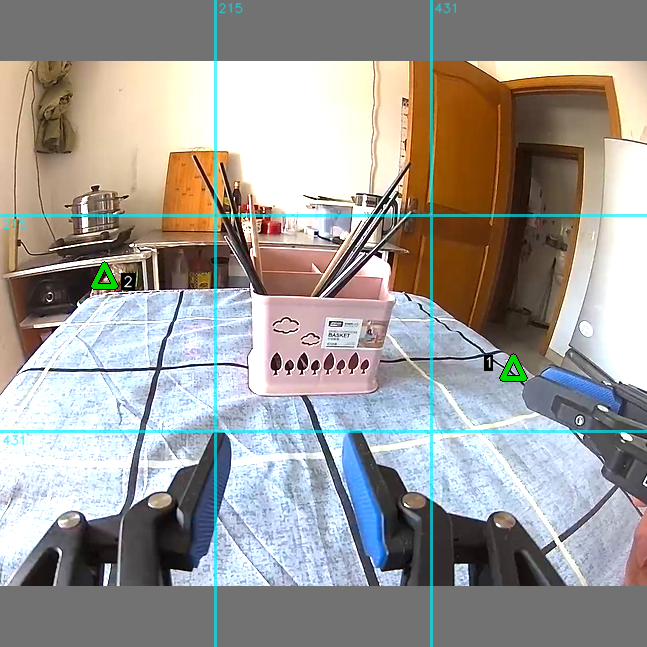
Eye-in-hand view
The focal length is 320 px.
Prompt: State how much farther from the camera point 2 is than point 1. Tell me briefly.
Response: Roughly 699mm.

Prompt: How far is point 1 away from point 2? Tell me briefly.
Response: It comes to 1488mm.

